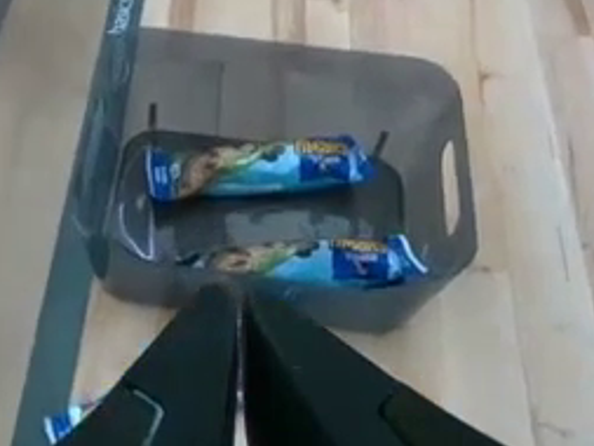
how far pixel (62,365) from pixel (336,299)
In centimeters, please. 15 cm
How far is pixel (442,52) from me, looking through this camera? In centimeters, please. 55 cm
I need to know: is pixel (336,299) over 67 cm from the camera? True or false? false
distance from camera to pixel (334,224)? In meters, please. 0.46 m
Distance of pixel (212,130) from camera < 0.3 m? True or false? false
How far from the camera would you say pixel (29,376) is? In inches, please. 15 in
